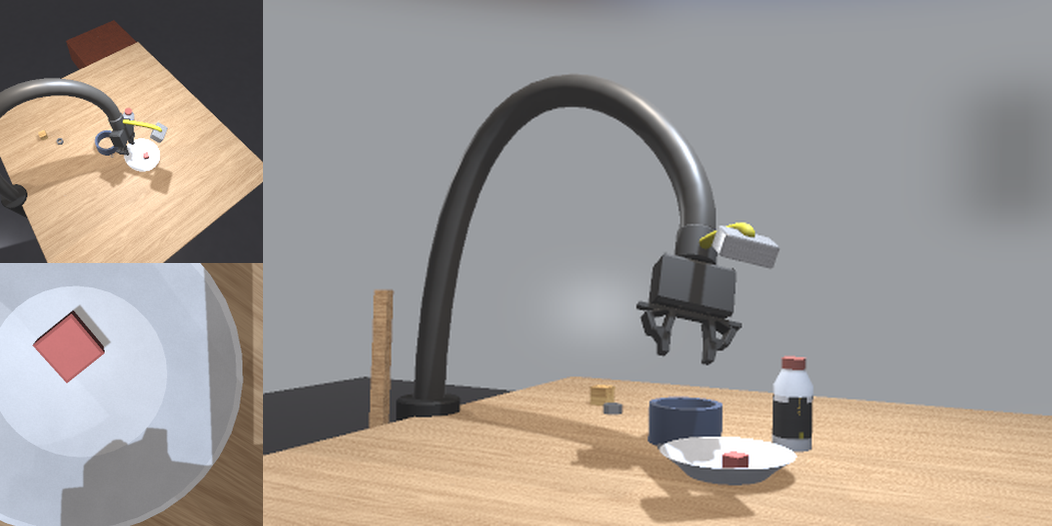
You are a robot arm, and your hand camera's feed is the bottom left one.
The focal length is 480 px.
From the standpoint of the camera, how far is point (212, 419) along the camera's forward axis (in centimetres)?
22.1

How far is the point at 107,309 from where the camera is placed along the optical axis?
21.9 cm

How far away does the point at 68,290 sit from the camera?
0.709 feet

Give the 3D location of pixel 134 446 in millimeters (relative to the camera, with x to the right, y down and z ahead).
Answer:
(2, 26, 235)

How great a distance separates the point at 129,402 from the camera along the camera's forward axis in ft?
0.757

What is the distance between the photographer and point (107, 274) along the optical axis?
0.694 feet

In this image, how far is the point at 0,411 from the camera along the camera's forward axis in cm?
22.7

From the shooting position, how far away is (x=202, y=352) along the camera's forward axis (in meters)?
0.217

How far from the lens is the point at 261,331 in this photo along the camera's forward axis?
0.758 ft

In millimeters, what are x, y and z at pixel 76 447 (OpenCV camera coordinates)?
(-26, 26, 234)

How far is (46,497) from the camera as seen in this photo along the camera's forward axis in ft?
0.746
